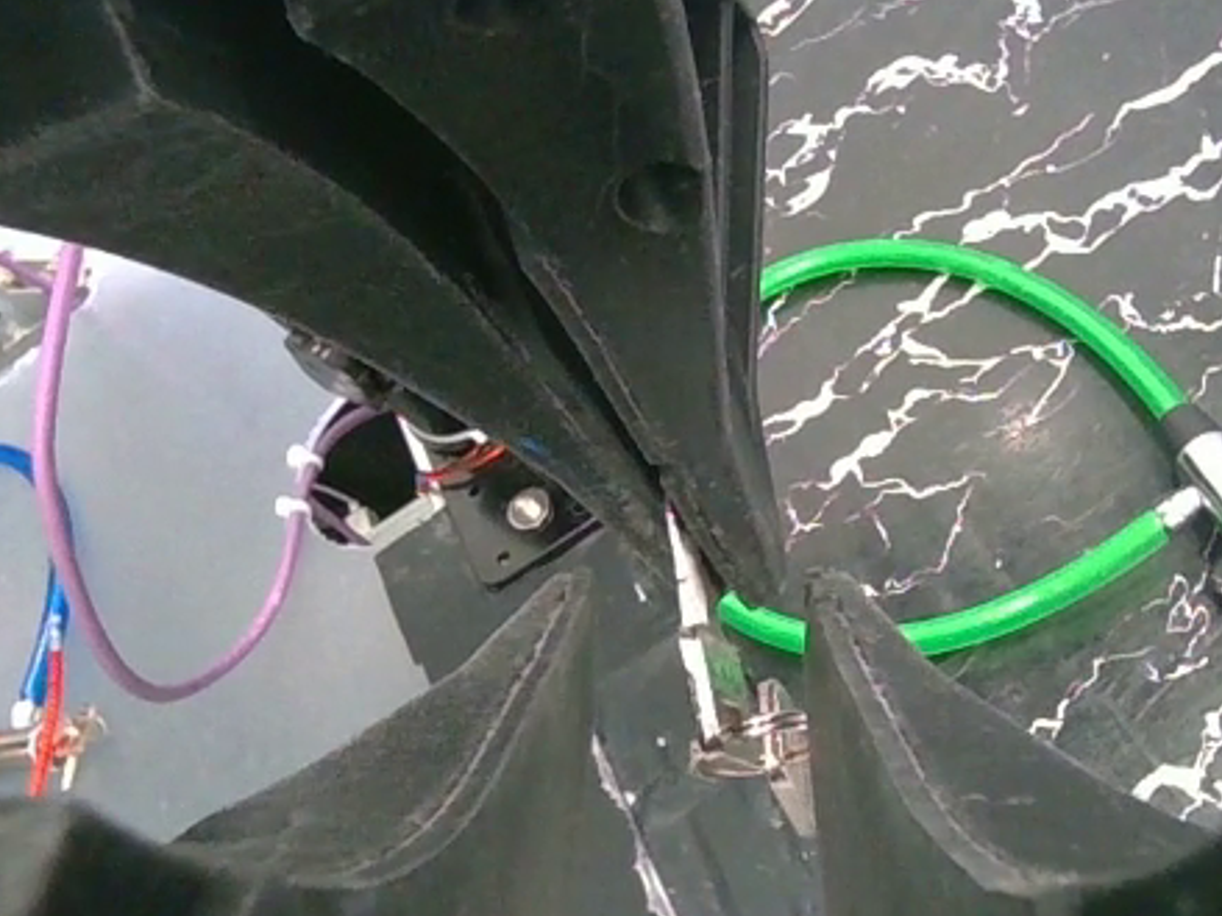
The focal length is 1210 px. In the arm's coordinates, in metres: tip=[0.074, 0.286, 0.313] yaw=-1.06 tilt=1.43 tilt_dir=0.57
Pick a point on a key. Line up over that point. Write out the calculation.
Key: at (688, 597)
Going straight down, the gripper lands at: (648, 583)
Offset right in the image ≈ -0.001 m
Offset up in the image ≈ 0.004 m
Image right, in the arm's axes = (cos(yaw), sin(yaw)) = (cos(-1.06), sin(-1.06)) = (0.489, -0.872)
Image up, in the arm's axes = (-sin(yaw), cos(yaw)) = (0.872, 0.489)
Move = offset right × image right + offset up × image up = -0.001 × (0.489, -0.872) + 0.004 × (0.872, 0.489) = (0.003, 0.003) m
New position = tip + move = (0.074, 0.286) + (0.003, 0.003) = (0.077, 0.289) m
Distance to move = √(0.003² + 0.003²) = 0.004 m
Lined up already (within 0.02 m)? 0.004 < 0.02, so yes
